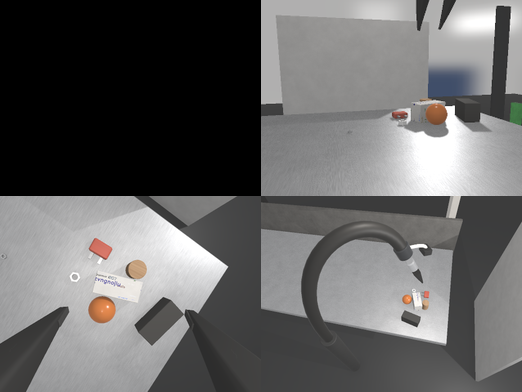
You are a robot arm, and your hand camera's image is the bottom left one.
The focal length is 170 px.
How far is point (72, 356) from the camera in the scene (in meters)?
0.384

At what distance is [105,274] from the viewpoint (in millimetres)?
322

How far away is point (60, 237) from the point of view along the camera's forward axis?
1.154 feet

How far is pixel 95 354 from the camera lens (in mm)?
390

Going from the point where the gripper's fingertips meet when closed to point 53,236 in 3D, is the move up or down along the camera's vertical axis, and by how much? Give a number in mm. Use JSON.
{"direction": "up", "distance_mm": 134}

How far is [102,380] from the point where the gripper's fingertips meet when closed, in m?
0.336

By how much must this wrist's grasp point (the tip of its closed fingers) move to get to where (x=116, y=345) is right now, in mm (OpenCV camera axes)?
(-29, 109, 263)

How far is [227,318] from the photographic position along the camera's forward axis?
110.3 centimetres

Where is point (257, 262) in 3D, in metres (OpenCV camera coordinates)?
(0.824, -0.203, 1.086)

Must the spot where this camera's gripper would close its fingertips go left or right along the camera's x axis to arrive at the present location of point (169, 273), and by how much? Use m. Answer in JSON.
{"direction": "right", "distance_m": 0.095}

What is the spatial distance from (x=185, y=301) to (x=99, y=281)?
21.4 centimetres

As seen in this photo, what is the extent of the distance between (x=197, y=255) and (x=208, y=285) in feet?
0.251

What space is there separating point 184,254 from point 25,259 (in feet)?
1.143

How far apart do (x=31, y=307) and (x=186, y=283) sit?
0.353 m

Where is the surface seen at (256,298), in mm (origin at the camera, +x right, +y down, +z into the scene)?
(839, 29, 1114)

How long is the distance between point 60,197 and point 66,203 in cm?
1.6

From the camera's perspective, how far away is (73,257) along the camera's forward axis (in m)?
0.360

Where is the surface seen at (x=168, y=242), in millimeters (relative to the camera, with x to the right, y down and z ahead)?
(88, -118, 383)

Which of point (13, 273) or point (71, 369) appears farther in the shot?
point (71, 369)

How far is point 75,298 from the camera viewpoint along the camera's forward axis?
0.370 metres

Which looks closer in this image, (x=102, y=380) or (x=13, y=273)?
(x=13, y=273)

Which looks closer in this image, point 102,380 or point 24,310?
point 24,310

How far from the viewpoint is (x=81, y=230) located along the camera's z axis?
356mm

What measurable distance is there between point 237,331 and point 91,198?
120.1 cm

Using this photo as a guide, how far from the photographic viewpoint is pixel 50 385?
0.384m
